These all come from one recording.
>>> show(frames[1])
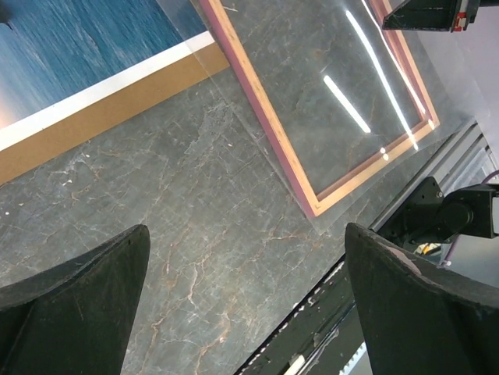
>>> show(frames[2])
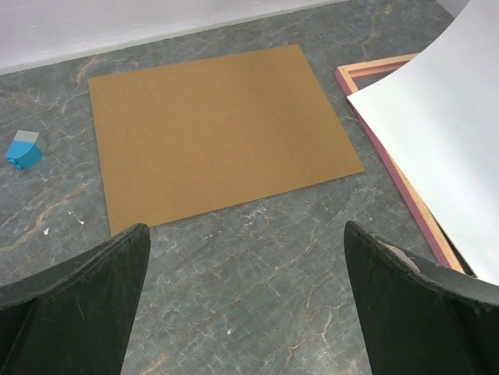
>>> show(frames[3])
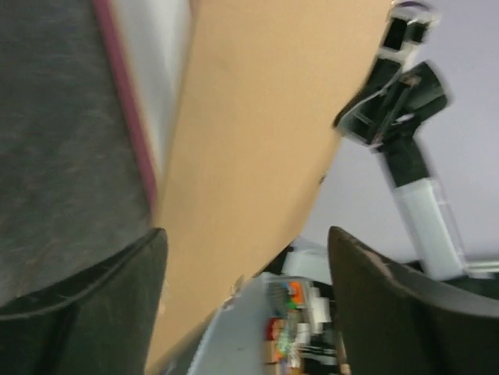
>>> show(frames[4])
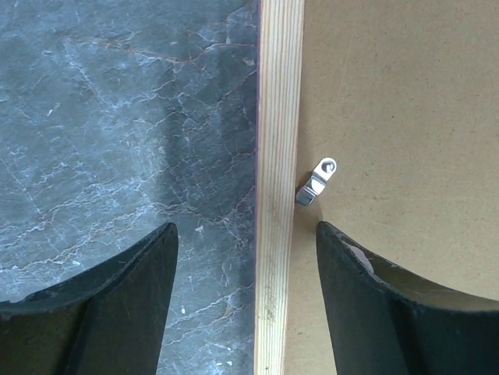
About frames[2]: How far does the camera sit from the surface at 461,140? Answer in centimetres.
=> 53.1 cm
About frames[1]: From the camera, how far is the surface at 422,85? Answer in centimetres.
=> 59.6 cm
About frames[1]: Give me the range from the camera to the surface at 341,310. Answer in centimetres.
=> 48.1 cm
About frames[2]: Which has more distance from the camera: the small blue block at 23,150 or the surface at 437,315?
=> the small blue block at 23,150
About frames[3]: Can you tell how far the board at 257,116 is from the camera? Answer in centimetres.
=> 22.7 cm
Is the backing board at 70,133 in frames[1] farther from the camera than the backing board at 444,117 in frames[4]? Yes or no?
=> yes
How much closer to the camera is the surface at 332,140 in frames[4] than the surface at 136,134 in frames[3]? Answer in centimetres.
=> 29.7 cm
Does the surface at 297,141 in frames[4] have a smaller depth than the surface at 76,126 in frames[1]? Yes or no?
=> yes
